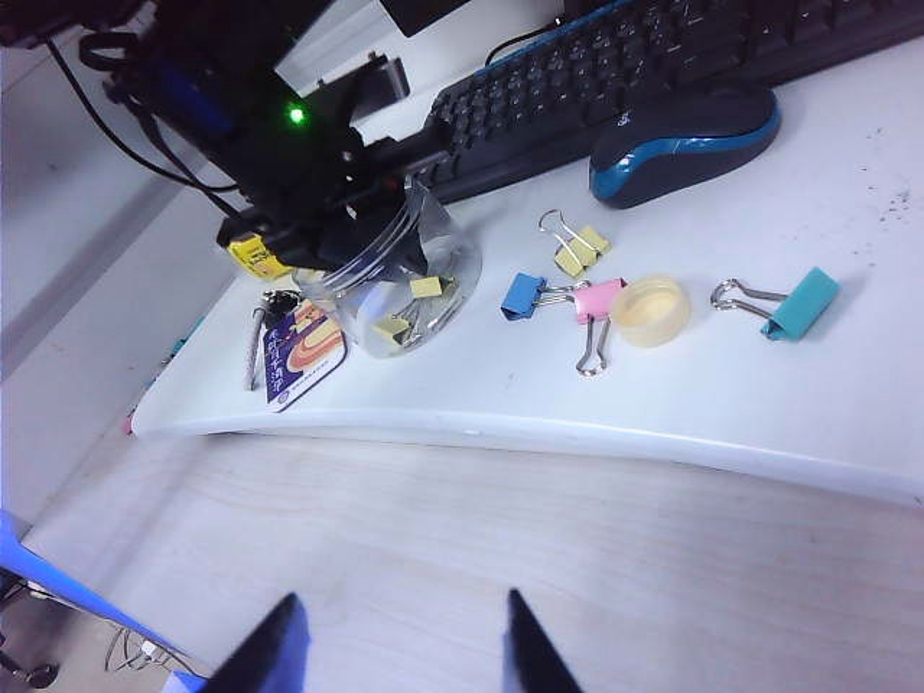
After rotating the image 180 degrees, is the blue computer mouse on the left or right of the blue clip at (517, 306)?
Left.

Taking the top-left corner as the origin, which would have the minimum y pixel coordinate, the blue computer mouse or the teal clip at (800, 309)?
The blue computer mouse.

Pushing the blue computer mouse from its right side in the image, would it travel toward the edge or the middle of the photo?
The middle.

